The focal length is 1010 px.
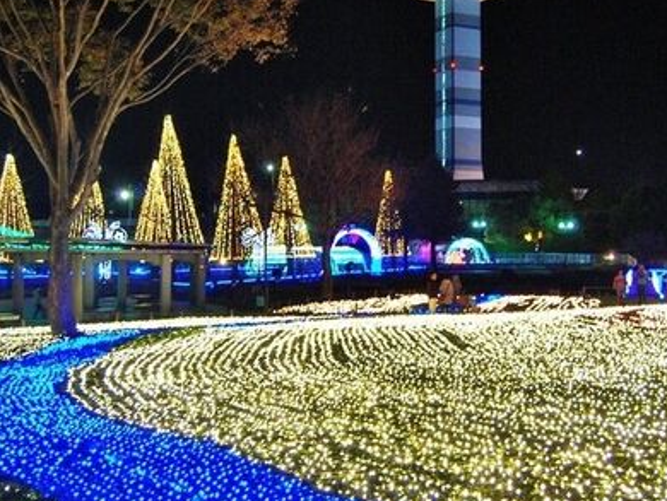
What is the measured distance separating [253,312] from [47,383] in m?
17.3

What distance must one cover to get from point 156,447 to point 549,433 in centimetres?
307

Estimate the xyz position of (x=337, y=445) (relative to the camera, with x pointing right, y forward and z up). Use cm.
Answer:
(4, 773, -147)

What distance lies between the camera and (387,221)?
54510 mm

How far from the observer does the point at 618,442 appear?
25.0 ft

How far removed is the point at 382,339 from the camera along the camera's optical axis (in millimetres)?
14863

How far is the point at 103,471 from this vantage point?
7.21 m

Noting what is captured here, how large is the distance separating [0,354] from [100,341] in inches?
75.9

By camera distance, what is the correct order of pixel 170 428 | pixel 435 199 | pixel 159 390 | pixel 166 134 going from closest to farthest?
1. pixel 170 428
2. pixel 159 390
3. pixel 166 134
4. pixel 435 199

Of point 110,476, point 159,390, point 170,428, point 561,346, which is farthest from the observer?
point 561,346

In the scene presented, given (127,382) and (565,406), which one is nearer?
(565,406)

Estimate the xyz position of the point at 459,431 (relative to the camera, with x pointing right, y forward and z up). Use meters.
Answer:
(1.01, 8.12, -1.45)

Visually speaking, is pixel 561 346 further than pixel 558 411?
Yes

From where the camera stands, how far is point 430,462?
7.14m

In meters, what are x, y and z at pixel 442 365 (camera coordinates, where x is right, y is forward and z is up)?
(1.30, 12.05, -1.36)

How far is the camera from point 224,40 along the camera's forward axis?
55.7 feet

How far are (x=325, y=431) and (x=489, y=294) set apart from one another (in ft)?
83.0

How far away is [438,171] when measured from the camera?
68.5 m

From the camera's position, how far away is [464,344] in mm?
14129

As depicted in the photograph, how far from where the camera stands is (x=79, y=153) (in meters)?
17.3

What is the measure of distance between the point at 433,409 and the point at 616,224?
184ft

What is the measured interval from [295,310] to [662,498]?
22.2 meters

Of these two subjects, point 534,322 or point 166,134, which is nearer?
point 534,322
